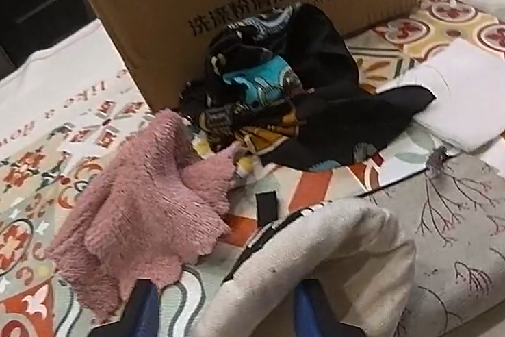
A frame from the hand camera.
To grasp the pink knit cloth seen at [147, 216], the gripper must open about 67mm.
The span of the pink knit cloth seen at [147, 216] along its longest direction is 97mm.
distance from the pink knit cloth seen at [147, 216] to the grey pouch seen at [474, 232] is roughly 146mm
